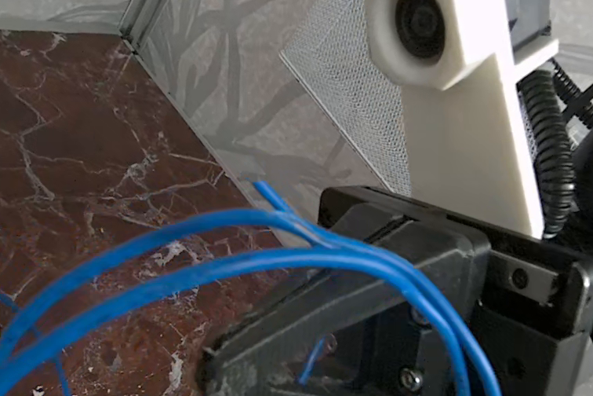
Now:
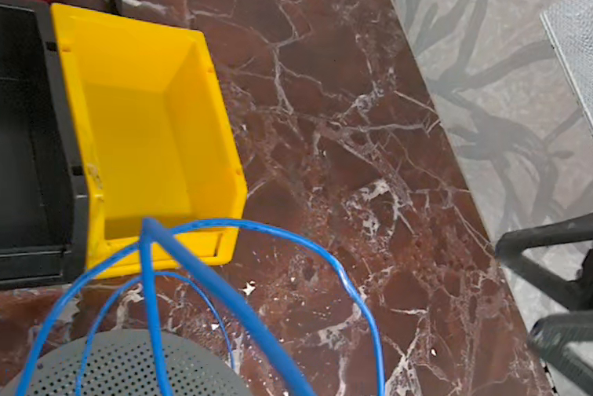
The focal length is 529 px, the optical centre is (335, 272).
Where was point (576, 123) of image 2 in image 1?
[345, 144]
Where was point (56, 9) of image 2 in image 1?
out of view
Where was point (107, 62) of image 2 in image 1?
out of view
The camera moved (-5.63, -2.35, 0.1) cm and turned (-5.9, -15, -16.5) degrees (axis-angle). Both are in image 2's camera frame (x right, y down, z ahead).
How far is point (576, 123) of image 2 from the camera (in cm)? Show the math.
In image 1: (345, 144)
Lens distortion: small, but non-square pixels can throw off triangulation
Depth by eye ~ 71.8 cm
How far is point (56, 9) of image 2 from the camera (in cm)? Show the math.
In image 1: out of view, so can't triangulate
Depth by eye ~ 37.8 cm
